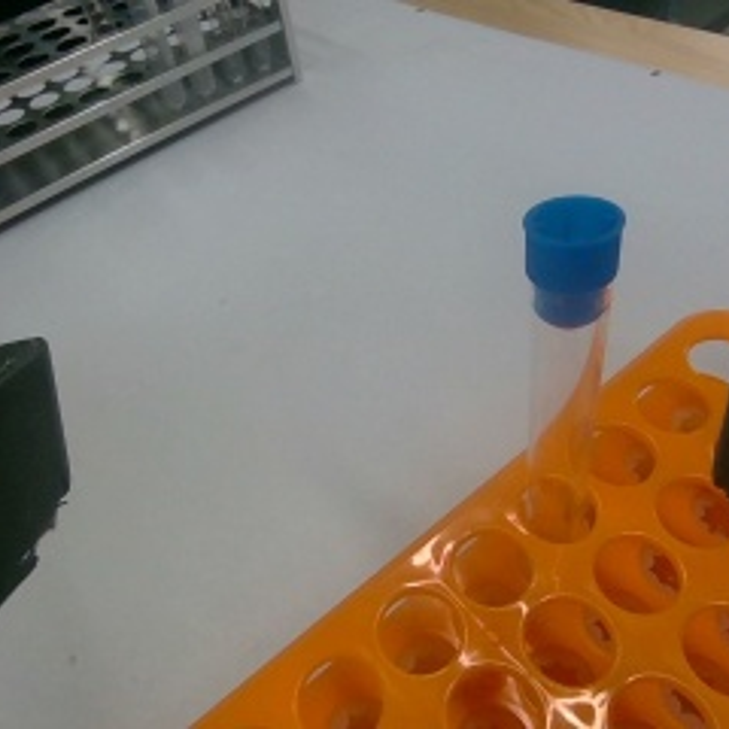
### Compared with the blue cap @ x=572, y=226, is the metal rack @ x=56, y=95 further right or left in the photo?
left

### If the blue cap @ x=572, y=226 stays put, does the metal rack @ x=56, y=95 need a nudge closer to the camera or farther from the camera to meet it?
closer

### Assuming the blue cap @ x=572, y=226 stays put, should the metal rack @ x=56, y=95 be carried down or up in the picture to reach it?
down

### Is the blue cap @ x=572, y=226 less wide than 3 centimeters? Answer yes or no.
yes

